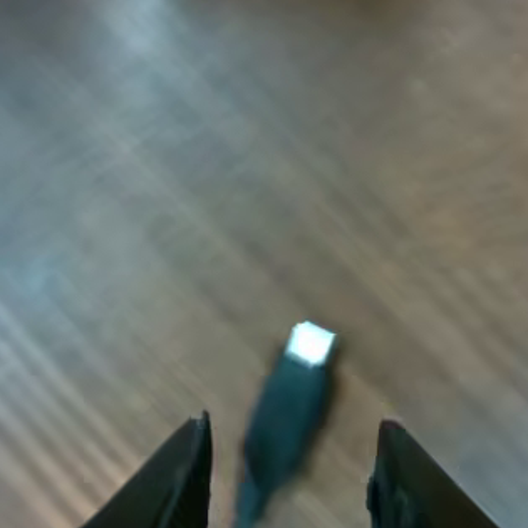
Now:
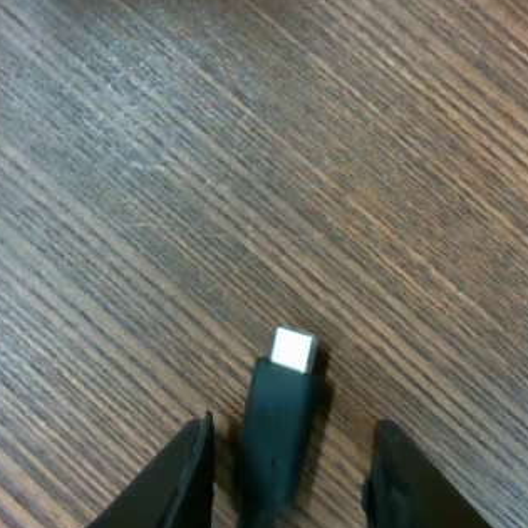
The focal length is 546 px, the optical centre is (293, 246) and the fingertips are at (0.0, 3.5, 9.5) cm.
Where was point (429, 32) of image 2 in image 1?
out of view
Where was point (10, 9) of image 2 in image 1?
[134, 16]
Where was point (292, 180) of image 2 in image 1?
[383, 194]
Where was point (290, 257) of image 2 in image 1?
[373, 263]
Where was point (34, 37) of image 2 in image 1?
[154, 43]
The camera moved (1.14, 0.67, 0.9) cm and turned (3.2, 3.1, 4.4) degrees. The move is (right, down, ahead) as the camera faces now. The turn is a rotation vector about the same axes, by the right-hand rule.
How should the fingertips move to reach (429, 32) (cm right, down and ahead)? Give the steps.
In image 1: out of view, so can't triangulate
Depth by eye ≈ 9.7 cm
Right of the camera = (x − centre x) × depth ÷ focal length = (429 − 293) × 9.7 ÷ 546 = 2.4 cm
Down from the camera = (y − centre y) × depth ÷ focal length = (32 − 246) × 9.7 ÷ 546 = -3.8 cm
Offset = (right, down, depth) − fingertips = (2.4, -3.8, 9.7) − (0.0, 3.5, 9.5) = (2.4, -7.3, 0.2) cm
Is that point where the fingertips would close? no
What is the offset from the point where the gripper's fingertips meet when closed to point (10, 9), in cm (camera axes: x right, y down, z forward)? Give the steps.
In image 1: (134, 16)
Lens distortion: small
Corrected for the turn = (134, 16) rotated by (-3.2, -3.1, -4.4) degrees = (89, 61)
Disparity in x = 89 − 10 = 79 px
Pixels from centre = 89 − 293 = -204 px
Depth = (focal length × move right − pixels from centre × move ahead) ÷ disparity = (546 × 1.14 − (-204) × 0.9) ÷ 79 = (622.44 − (-183.6)) ÷ 79 = 806.04 ÷ 79 = 10.2 cm
Right of the camera = (x − centre x) × depth ÷ focal length = (10 − 293) × 10.2 ÷ 546 = -5.3 cm
Down from the camera = (y − centre y) × depth ÷ focal length = (9 − 246) × 10.2 ÷ 546 = -4.4 cm
Offset = (right, down, depth) − fingertips = (-5.3, -4.4, 10.2) − (0.0, 3.5, 9.5) = (-5.3, -7.9, 0.7) cm
Is that point where the fingertips would close? no
